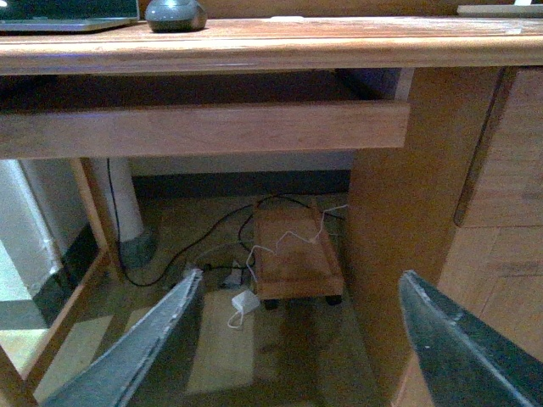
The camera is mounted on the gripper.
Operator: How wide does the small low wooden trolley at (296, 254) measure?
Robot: Around 28.6 cm across.
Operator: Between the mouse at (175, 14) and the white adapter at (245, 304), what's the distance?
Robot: It comes to 85.9 cm.
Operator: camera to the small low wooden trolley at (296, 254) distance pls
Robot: 118.2 cm, roughly.
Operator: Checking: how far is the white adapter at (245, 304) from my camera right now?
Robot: Its depth is about 105.1 cm.
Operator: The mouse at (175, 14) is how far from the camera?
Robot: That's 36.1 cm.
